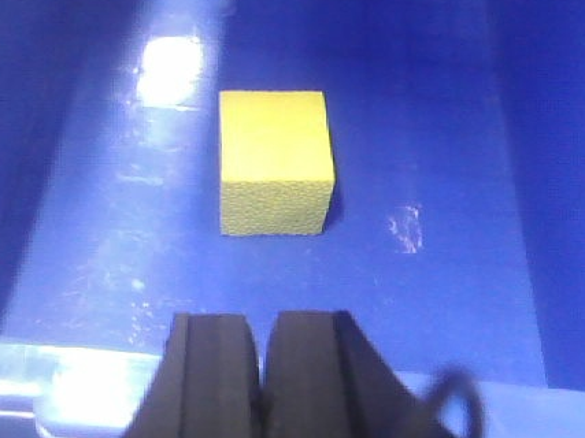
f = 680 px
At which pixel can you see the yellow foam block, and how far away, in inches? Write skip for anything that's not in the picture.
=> (274,163), 13.4 inches
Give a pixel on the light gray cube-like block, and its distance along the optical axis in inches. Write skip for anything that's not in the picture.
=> skip
